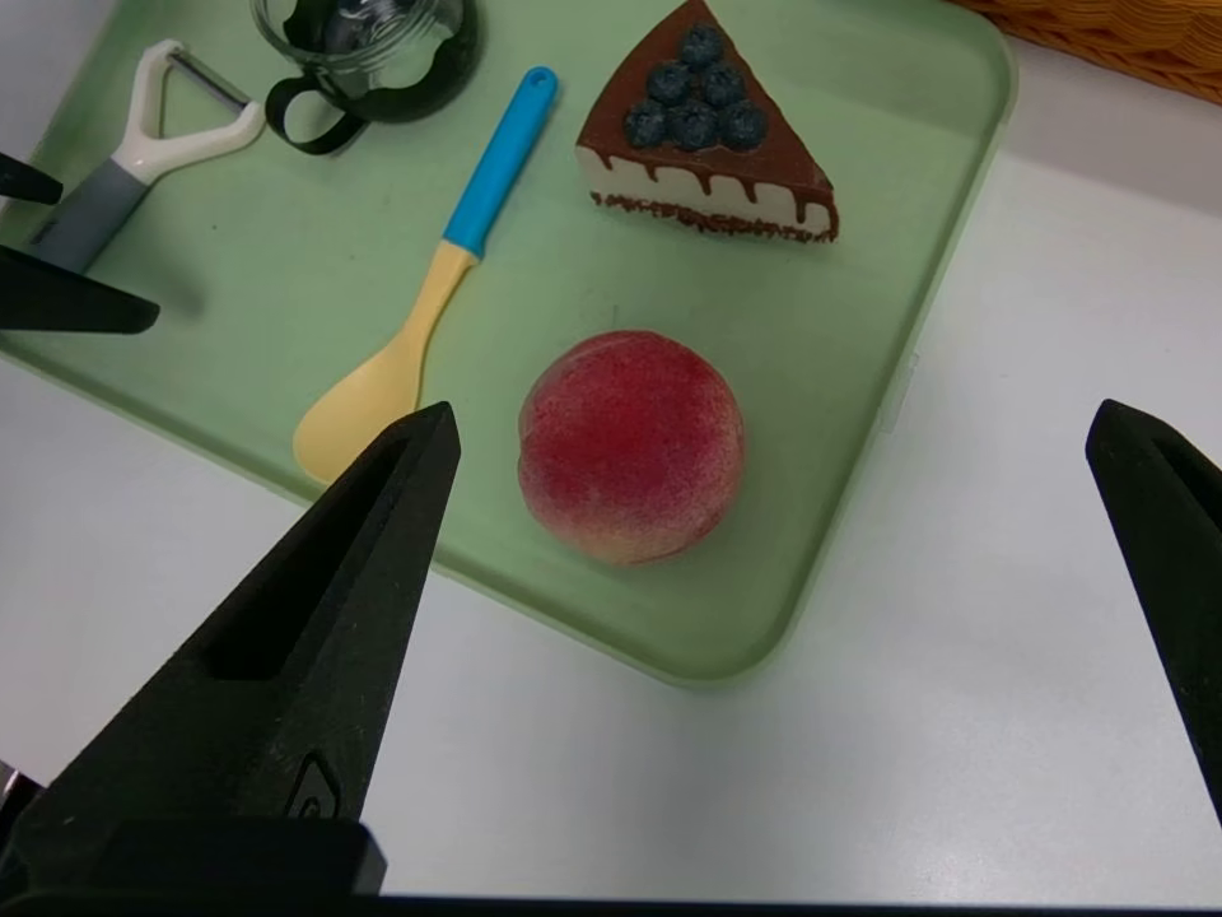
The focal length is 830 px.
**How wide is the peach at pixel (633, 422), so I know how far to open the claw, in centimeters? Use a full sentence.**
From the image, the width of the peach at pixel (633, 422) is estimated at 6.7cm.

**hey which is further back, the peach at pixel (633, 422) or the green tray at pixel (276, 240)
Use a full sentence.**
Comparing how far the peach at pixel (633, 422) and the green tray at pixel (276, 240) are from the camera, the farther is the green tray.

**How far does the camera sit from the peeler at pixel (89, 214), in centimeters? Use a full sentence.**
Measured from the camera, the peeler at pixel (89, 214) is 34.1cm away.

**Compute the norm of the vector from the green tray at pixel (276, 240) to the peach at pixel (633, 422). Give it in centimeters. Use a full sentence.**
The distance of the green tray at pixel (276, 240) from the peach at pixel (633, 422) is about 21.0cm.

